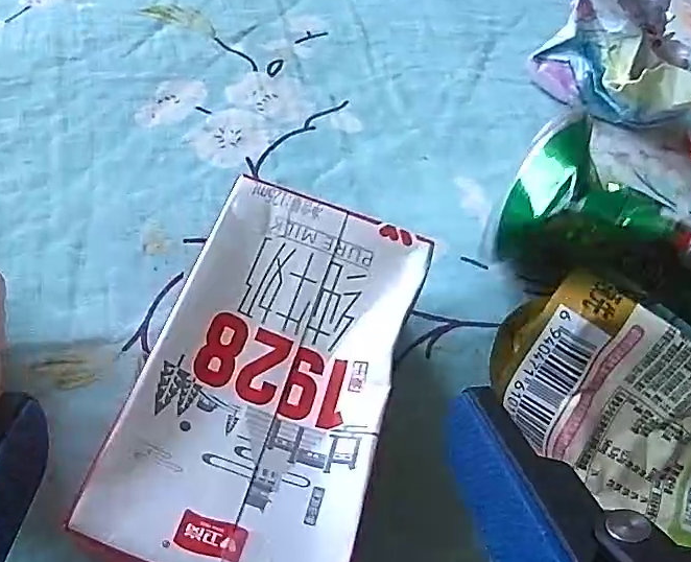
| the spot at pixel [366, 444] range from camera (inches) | 5 |
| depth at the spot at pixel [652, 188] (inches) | 9 |
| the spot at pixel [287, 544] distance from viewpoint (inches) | 4 |
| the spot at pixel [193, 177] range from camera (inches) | 7 |
